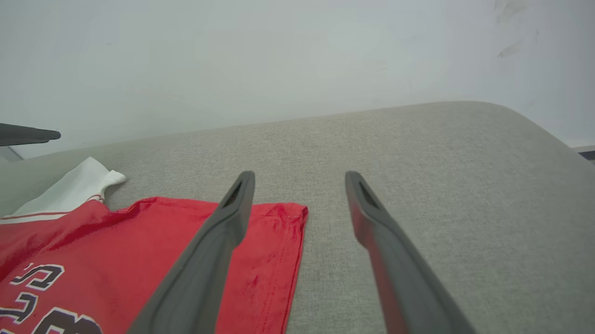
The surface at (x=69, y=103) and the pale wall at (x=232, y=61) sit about 47cm from each other.
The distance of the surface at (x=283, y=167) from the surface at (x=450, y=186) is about 19cm.
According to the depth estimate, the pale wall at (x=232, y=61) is 49cm from the camera.
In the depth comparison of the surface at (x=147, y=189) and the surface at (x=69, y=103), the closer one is the surface at (x=147, y=189).
